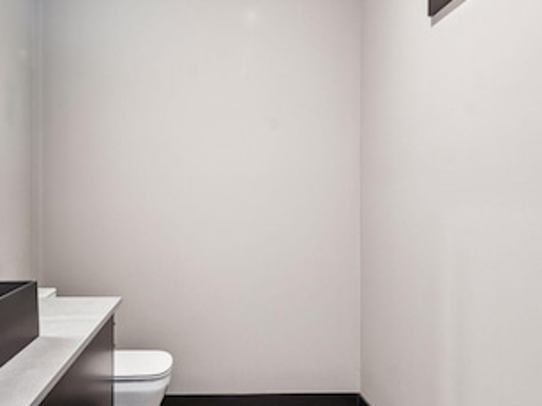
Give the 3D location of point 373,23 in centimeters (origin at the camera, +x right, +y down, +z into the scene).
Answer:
(50, -90, 310)

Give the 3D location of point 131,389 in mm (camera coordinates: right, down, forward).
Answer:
(-577, 766, 2486)

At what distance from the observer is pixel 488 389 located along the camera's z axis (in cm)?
186

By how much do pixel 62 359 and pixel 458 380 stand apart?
4.24ft

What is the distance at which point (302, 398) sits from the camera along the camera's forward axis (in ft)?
10.9

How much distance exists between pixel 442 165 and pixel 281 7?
1.50 meters

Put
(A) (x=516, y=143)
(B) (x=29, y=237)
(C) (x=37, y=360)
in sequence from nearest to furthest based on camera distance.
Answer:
(C) (x=37, y=360) < (A) (x=516, y=143) < (B) (x=29, y=237)

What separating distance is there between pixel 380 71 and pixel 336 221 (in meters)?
0.83

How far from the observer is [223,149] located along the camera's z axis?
10.7 ft

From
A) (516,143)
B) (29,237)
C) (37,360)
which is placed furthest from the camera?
(29,237)

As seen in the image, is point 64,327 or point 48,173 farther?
point 48,173

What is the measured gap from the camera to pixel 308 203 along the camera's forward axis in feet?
10.9

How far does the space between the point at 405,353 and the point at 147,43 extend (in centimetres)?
201

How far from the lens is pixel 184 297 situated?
3263 mm

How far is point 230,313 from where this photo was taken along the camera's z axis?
3290 millimetres

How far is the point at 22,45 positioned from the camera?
2.93 meters

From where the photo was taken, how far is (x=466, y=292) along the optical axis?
201 centimetres

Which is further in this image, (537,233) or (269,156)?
(269,156)

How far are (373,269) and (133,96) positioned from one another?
1.54 m

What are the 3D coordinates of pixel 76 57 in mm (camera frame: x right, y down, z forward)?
(-1038, -776, 3194)

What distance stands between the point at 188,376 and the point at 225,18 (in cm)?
193

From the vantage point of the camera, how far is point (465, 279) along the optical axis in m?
2.02

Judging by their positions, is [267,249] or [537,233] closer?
[537,233]
